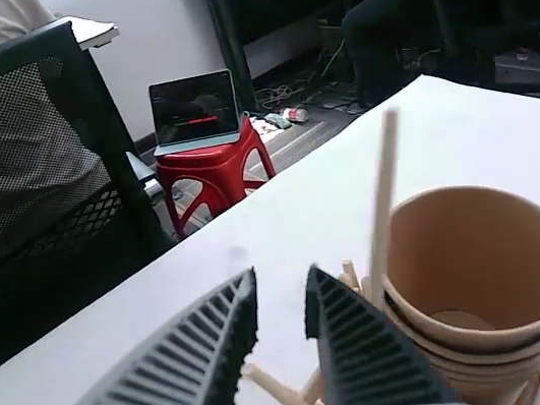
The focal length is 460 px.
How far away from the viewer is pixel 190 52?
209.9cm

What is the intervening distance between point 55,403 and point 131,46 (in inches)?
70.48

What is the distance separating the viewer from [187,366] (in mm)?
96

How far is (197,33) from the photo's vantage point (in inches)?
82.07

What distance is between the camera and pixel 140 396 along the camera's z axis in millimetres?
89

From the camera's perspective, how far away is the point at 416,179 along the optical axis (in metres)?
0.482

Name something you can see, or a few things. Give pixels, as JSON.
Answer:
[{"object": "cups", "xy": [487, 274]}, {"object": "red stool", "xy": [214, 167]}, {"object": "black mesh chair", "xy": [40, 173]}, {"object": "upright chopstick", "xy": [382, 203]}]

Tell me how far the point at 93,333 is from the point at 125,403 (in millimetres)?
375

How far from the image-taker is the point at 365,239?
17.62 inches

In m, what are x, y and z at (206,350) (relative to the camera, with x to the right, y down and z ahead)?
(-0.014, 0.032, 0.101)

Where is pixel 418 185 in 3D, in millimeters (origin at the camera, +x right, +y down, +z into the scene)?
(153, -17, 476)

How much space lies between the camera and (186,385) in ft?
0.301

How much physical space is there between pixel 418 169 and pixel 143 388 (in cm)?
44.9

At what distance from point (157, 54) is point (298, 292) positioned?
1825mm

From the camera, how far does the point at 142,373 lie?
9.4 centimetres
